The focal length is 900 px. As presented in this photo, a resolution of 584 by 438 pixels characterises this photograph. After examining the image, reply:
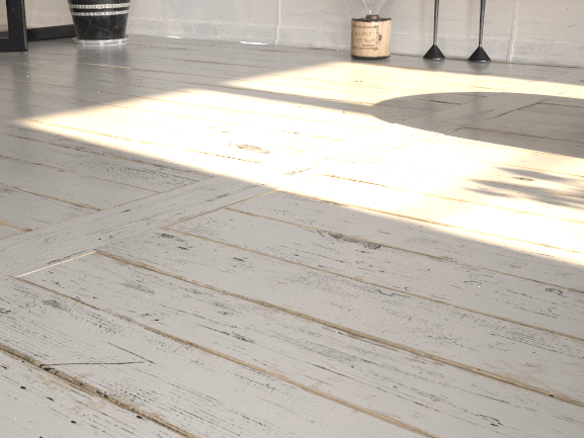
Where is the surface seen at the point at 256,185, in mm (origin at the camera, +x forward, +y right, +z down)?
(1814, -72, -68)

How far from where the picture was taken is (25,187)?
1795mm

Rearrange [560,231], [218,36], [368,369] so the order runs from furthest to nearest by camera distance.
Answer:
[218,36]
[560,231]
[368,369]

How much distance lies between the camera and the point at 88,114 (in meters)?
2.58

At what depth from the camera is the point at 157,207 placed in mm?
1660

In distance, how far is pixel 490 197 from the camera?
1741 mm

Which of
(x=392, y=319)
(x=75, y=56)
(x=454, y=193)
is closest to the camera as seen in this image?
(x=392, y=319)

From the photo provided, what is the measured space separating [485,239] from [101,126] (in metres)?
1.26

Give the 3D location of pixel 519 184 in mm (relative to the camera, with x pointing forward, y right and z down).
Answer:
(1833, 450, -69)

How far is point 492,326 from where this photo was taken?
46.0 inches

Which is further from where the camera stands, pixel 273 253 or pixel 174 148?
pixel 174 148

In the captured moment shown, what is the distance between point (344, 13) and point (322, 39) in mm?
166

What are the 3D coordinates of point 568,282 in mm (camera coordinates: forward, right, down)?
(1321, 392, 91)

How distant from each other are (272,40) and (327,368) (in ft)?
11.4

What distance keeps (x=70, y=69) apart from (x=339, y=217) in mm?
2241

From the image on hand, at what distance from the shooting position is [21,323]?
3.77ft

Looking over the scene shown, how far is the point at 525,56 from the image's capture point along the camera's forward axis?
11.9 feet

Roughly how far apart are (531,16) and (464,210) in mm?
2180

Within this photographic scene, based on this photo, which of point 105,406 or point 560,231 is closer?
point 105,406

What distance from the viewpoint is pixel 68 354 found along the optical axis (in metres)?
1.06

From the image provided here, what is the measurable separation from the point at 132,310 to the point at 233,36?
11.4 ft

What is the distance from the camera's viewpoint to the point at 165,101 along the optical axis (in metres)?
2.80

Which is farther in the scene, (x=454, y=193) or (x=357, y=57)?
(x=357, y=57)
